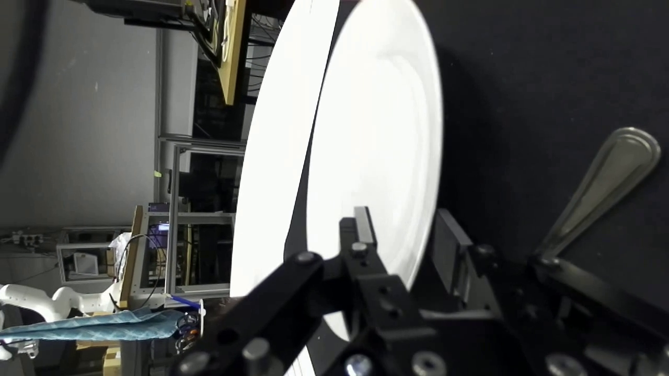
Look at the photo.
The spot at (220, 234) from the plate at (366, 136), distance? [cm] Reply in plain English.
A straight line from the spot at (220, 234) to the plate at (366, 136) would be 272.2 cm long.
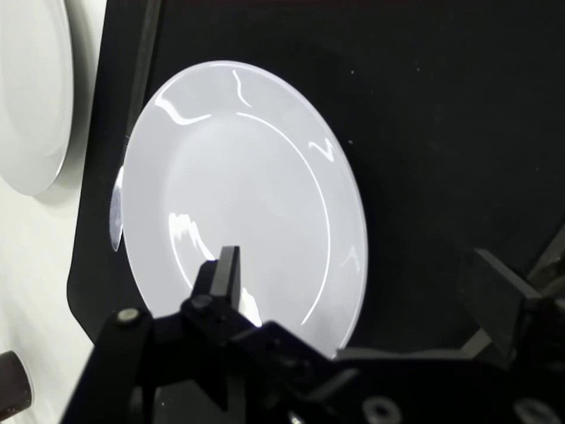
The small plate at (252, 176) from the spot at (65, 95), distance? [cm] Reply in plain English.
A straight line from the small plate at (252, 176) to the spot at (65, 95) would be 21.0 cm long.
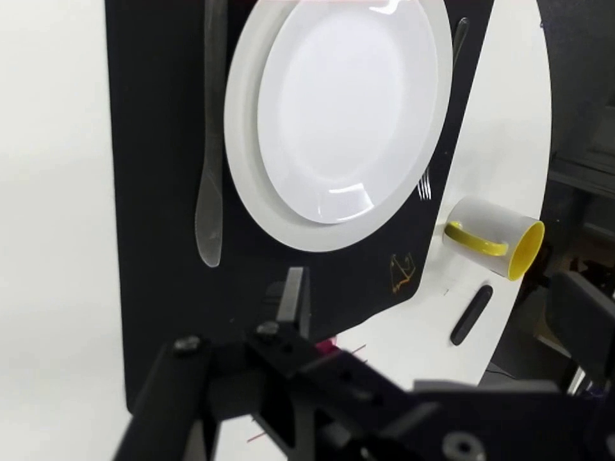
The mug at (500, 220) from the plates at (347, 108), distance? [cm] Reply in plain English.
A straight line from the mug at (500, 220) to the plates at (347, 108) would be 27.6 cm long.
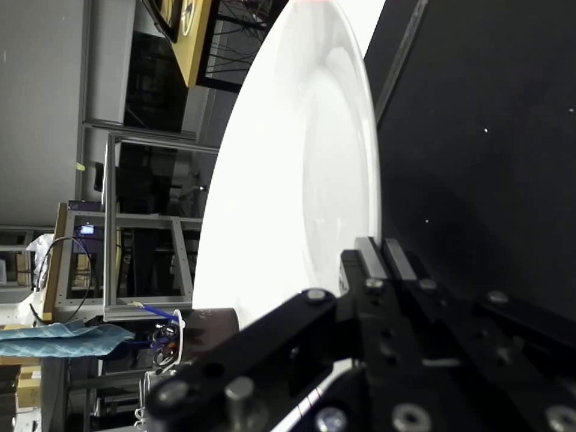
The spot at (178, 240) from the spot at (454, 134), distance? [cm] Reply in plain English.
A straight line from the spot at (178, 240) to the spot at (454, 134) would be 262.2 cm long.
